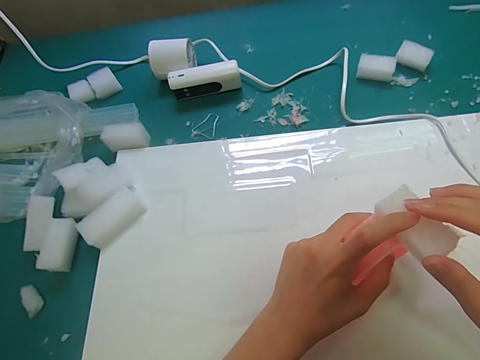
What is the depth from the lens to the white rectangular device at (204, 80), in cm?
40.9
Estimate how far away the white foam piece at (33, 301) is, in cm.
30.5
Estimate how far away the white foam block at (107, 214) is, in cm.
32.4
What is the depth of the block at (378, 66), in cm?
42.0
